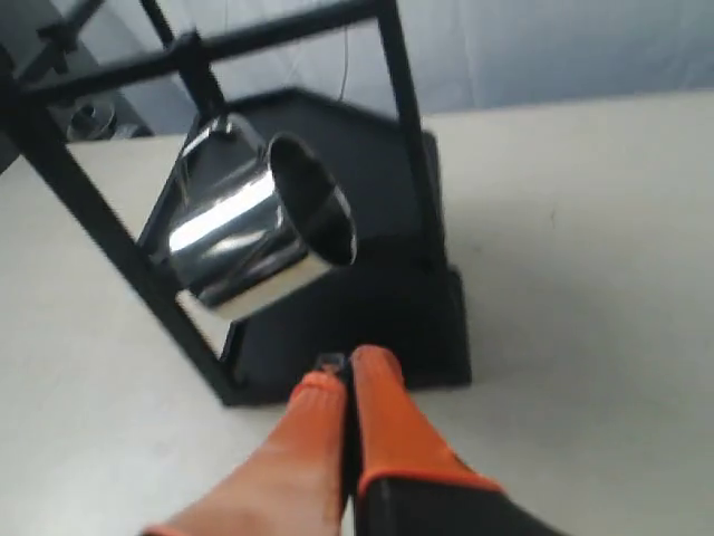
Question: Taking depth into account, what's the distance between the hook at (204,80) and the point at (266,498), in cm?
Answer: 30.1 centimeters

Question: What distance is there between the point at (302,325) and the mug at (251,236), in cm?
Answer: 23.8 centimeters

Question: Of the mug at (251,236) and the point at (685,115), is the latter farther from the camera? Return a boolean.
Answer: true

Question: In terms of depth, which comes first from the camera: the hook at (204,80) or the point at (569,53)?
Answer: the hook at (204,80)

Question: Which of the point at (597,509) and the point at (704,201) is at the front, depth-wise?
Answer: the point at (597,509)

